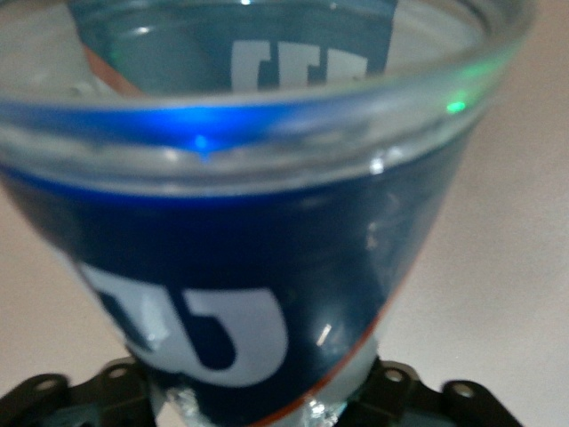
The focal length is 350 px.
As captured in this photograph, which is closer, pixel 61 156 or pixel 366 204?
pixel 61 156

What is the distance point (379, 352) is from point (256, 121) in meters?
0.202

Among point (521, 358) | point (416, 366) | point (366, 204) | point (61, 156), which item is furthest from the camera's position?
point (521, 358)

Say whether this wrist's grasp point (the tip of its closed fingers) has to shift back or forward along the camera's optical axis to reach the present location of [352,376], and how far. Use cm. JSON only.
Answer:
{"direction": "back", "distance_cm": 3.7}

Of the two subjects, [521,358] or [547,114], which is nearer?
[547,114]

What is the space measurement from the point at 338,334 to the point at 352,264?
0.029m

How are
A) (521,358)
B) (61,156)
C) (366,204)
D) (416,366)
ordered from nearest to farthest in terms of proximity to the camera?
(61,156) < (366,204) < (416,366) < (521,358)

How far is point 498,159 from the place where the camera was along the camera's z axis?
4.99 inches

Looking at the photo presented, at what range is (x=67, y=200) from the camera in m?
0.110

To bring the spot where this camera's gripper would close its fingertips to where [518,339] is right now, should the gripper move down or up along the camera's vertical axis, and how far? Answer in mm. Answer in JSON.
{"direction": "down", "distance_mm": 31}

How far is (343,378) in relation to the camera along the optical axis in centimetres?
12.4

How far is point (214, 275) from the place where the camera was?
109 millimetres

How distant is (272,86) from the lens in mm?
106

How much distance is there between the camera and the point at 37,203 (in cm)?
11.3

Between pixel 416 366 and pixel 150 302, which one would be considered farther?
pixel 416 366

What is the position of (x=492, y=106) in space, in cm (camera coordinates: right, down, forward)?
(6.6, -3.6, 11.0)

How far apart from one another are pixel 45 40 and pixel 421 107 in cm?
11.0

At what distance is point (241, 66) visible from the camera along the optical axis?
10.2 cm

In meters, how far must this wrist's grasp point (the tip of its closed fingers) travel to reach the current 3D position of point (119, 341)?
0.085

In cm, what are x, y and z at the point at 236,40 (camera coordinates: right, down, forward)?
(-1.4, -5.0, 9.7)

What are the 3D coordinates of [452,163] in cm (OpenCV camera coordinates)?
(6.1, -2.0, 12.6)

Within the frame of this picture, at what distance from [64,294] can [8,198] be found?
0.056m

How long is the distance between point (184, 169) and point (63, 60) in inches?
1.73

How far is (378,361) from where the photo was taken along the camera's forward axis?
0.121 m

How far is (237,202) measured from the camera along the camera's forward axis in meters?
0.107

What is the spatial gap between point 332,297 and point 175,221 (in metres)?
0.071

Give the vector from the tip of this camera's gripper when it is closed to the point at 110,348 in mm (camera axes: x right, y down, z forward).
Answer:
(-89, 11, 27)
